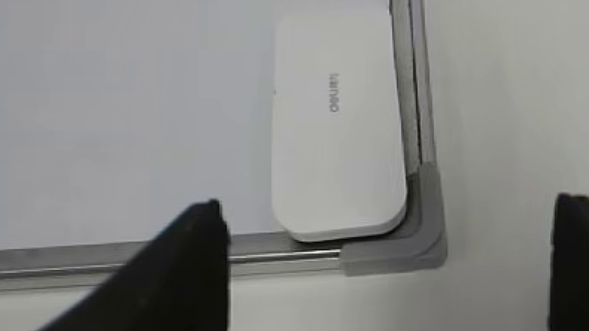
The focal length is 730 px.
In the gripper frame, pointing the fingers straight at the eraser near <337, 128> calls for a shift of 1.9 cm to the left and 8.5 cm down.
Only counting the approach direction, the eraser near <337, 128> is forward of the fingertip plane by 21.1 cm.
